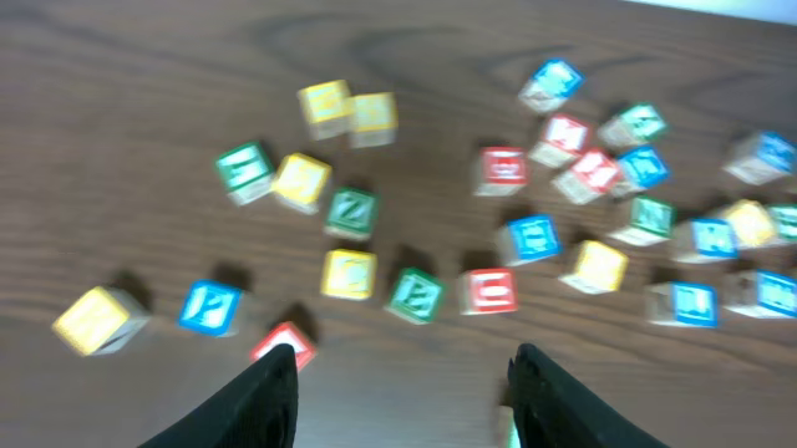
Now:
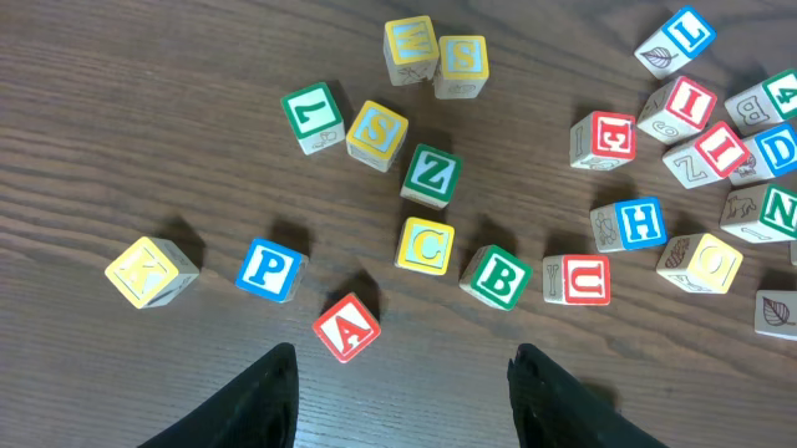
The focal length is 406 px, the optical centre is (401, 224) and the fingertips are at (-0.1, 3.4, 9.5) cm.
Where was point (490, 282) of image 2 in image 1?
[408, 300]
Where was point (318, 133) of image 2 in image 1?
[248, 186]
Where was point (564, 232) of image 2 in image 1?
[476, 251]
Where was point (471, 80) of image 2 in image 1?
[382, 129]
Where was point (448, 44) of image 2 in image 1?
[360, 102]
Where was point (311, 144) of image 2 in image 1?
[244, 196]
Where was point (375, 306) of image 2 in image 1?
[312, 333]
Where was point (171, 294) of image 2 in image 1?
[121, 339]
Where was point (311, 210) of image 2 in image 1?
[248, 254]
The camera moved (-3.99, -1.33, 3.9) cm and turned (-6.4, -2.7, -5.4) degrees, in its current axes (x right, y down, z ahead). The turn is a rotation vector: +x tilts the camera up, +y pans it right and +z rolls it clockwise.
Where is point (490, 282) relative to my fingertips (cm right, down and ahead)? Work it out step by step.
Match in image 1: (408, 300)
Lens distortion: small
With the camera's turn undone = (408, 300) rotated by (6.4, 2.7, 5.4) degrees = (422, 255)
Disparity in x = 422 - 490 = -68 px
Pixels from centre = 422 - 401 = 21 px
Depth = (focal length * move right - pixels from centre * move ahead) / disparity = (406 * (-3.99) - 21 * 3.9) / (-68) = (-1619.94 - 81.9) / (-68) = -1701.84 / (-68) = 25.0 cm
Right of the camera = (x - centre x) * depth / focal length = (490 - 401) * 25.0 / 406 = 5.5 cm
Down from the camera = (y - centre y) * depth / focal length = (282 - 224) * 25.0 / 406 = 3.6 cm
From the fingertips = (right, down, depth) - fingertips = (5.5, 3.6, 25.0) - (-0.1, 3.4, 9.5) = (5.6, 0.2, 15.5) cm
Between the fingers? no
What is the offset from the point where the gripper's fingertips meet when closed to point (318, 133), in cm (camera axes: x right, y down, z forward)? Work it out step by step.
Match in image 1: (248, 186)
Lens distortion: small
With the camera's turn undone = (248, 186) rotated by (6.4, 2.7, 5.4) degrees = (273, 127)
Disparity in x = 273 - 318 = -45 px
Pixels from centre = 273 - 401 = -128 px
Depth = (focal length * move right - pixels from centre * move ahead) / disparity = (406 * (-3.99) - (-128) * 3.9) / (-45) = (-1619.94 - (-499.2)) / (-45) = -1120.74 / (-45) = 24.9 cm
Right of the camera = (x - centre x) * depth / focal length = (318 - 401) * 24.9 / 406 = -5.1 cm
Down from the camera = (y - centre y) * depth / focal length = (133 - 224) * 24.9 / 406 = -5.6 cm
From the fingertips = (right, down, depth) - fingertips = (-5.1, -5.6, 24.9) - (-0.1, 3.4, 9.5) = (-5.0, -9.0, 15.4) cm
Between the fingers? no
